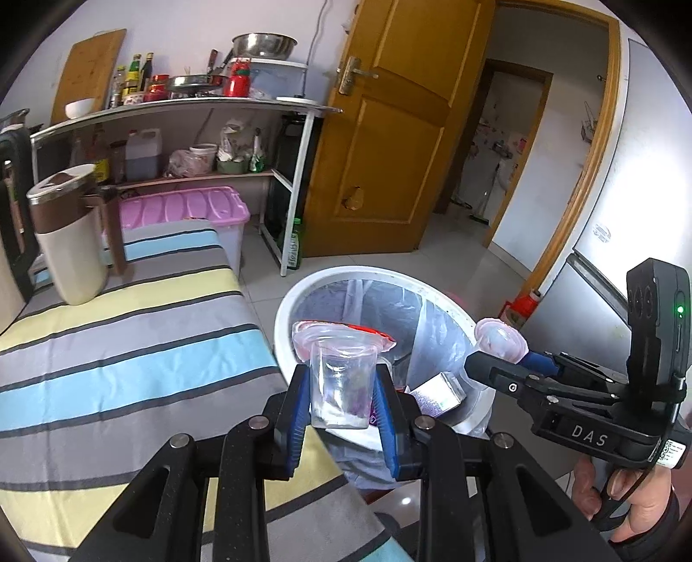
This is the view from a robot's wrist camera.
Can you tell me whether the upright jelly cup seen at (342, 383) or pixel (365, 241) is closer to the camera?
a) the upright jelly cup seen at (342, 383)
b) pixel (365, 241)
a) the upright jelly cup seen at (342, 383)
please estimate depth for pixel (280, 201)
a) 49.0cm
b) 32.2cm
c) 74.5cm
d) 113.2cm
d) 113.2cm
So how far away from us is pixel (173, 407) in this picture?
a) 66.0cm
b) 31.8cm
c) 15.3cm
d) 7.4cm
c) 15.3cm
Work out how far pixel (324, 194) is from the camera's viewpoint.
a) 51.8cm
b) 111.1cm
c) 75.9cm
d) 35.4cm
b) 111.1cm
